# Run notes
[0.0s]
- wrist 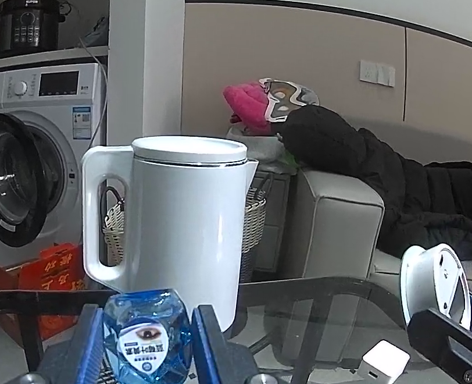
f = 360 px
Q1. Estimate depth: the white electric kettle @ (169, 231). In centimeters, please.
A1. roughly 37.0 centimeters

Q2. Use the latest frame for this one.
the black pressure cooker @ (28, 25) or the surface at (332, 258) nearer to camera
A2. the surface at (332, 258)

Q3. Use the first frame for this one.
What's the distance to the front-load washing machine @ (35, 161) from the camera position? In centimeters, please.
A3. roughly 93.3 centimeters

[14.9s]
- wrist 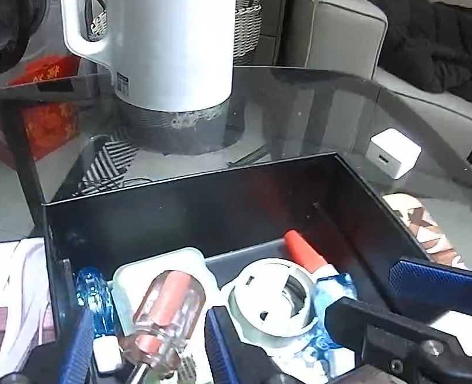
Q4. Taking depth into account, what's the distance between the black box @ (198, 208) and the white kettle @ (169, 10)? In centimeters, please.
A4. roughly 22.7 centimeters

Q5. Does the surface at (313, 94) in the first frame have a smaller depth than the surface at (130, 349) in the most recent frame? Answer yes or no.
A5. no

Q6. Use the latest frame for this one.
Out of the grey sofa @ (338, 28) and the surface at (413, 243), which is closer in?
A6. the surface at (413, 243)

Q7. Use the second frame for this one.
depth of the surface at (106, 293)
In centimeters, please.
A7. roughly 17.1 centimeters

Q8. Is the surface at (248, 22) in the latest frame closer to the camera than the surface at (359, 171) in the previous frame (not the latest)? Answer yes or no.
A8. yes

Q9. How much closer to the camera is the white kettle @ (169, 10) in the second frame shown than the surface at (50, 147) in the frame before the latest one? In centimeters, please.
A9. 76.5 centimeters

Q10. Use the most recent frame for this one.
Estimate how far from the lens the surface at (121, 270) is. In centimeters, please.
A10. roughly 18.0 centimeters

